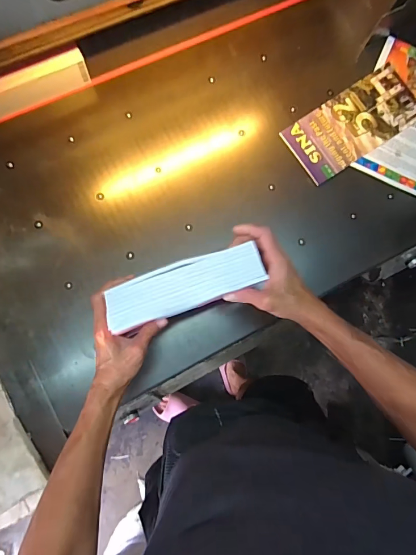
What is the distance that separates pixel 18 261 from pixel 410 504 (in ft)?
2.023

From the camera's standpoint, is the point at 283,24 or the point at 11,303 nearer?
the point at 11,303

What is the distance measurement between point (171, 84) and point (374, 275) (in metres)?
0.553

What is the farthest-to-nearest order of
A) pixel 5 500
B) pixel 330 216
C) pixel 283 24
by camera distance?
pixel 283 24, pixel 330 216, pixel 5 500

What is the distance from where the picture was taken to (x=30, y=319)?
585 millimetres

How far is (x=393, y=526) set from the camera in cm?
20.8

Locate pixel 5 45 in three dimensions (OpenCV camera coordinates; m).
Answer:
(-0.307, -0.351, 0.538)

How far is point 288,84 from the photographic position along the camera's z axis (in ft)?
2.252

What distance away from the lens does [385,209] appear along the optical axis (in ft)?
2.134

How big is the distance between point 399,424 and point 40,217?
632mm

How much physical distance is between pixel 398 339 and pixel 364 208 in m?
1.130

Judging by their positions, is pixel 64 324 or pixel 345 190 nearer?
pixel 64 324

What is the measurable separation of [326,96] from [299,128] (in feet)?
0.291

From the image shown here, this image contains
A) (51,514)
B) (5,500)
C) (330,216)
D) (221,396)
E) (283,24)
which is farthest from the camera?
(221,396)

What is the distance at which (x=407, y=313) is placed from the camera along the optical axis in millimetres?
1559

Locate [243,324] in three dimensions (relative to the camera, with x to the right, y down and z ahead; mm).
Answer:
(63, 82, 604)

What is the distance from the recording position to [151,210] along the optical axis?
62.4 cm

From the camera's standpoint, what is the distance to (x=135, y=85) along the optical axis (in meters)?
0.664

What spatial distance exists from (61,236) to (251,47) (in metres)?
0.516

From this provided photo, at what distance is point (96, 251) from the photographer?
2.003 feet

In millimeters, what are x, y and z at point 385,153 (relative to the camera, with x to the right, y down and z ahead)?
(345, -241, 669)

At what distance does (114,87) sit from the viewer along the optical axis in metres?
0.662

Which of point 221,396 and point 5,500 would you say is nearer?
point 5,500
